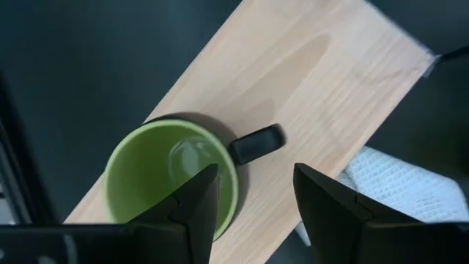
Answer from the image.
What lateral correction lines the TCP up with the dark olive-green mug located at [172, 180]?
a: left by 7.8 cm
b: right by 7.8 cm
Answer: a
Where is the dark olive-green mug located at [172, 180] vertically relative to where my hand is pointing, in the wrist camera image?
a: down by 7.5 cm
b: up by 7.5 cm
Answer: a
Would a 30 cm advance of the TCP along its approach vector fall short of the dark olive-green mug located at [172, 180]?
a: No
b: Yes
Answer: a
